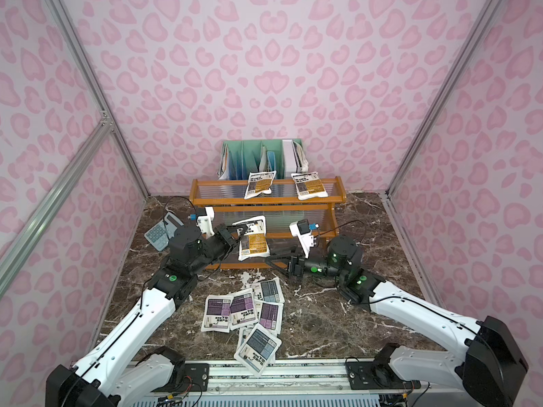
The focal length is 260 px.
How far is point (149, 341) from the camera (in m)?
0.821
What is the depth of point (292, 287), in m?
0.937
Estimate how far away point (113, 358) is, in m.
0.423
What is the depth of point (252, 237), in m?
0.714
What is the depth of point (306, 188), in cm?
82.1
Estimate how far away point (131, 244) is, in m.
1.076
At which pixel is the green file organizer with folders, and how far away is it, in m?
(242, 157), 1.086 m
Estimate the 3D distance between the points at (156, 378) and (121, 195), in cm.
76.0
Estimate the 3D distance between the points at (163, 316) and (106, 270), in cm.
60.8
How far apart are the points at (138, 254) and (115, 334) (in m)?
0.626
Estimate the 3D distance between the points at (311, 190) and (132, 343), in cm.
61.8
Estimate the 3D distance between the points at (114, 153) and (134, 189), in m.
0.212
